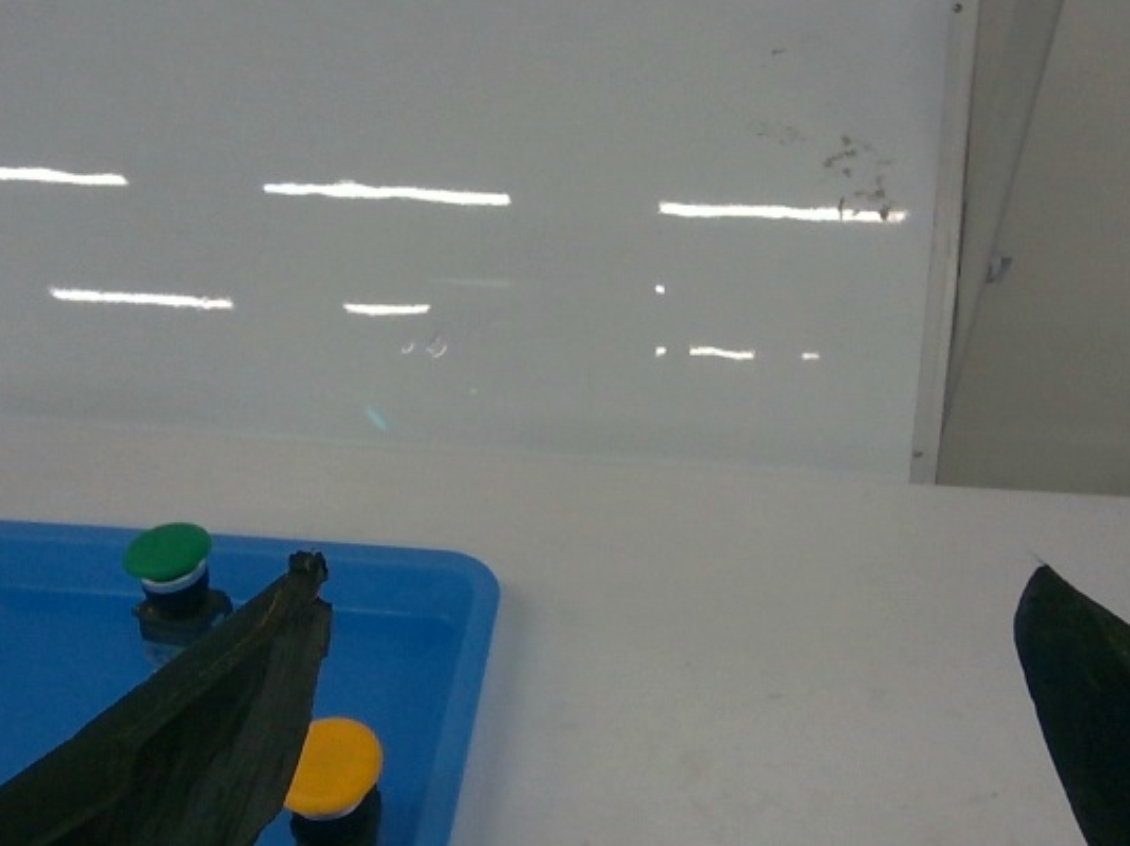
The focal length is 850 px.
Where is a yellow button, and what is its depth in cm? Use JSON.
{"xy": [337, 770], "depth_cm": 30.0}
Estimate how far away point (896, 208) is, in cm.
61.3
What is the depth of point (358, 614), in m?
0.466
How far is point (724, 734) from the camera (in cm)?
41.5
